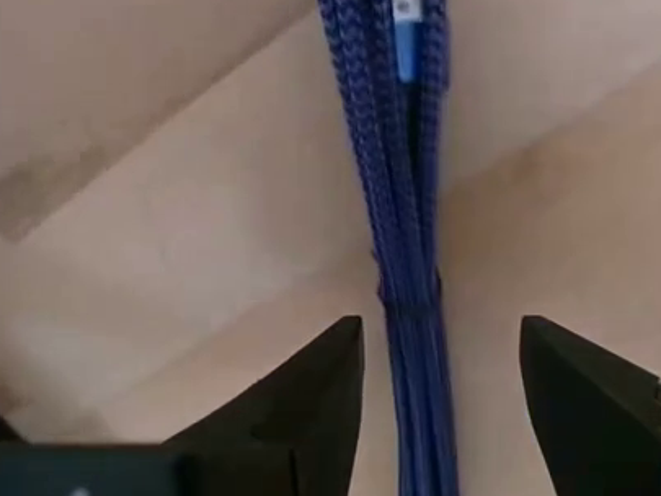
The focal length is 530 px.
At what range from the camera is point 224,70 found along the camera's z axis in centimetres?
11.5

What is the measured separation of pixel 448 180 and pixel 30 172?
9.7 centimetres

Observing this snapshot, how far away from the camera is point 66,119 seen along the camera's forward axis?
0.126m

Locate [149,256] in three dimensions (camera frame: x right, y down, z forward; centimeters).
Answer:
(-4.3, 0.2, 13.4)

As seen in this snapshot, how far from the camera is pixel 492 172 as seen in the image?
0.364ft

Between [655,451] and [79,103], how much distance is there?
0.416ft

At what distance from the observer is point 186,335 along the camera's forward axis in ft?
0.462

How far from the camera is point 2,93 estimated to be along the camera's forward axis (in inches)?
4.97

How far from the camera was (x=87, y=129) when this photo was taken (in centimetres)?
12.5

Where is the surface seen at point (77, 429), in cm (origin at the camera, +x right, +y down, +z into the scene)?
(-7.1, 5.2, 15.9)

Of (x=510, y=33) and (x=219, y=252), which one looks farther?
(x=219, y=252)

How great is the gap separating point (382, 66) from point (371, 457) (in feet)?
0.337

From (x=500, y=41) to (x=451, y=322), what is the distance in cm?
6.4

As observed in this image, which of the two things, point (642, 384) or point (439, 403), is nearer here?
point (642, 384)

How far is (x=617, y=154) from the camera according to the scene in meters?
0.104

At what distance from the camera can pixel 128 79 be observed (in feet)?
0.392

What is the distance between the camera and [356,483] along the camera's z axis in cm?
14.9

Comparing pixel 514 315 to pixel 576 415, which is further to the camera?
pixel 514 315

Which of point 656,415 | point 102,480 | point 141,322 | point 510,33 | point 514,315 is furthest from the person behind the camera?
point 141,322

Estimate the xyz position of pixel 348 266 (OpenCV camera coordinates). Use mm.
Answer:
(5, 4, 125)

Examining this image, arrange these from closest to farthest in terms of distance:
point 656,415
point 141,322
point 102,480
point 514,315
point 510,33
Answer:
point 102,480 → point 656,415 → point 510,33 → point 514,315 → point 141,322

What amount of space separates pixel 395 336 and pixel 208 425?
0.056 meters

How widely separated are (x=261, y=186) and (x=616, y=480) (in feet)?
0.294
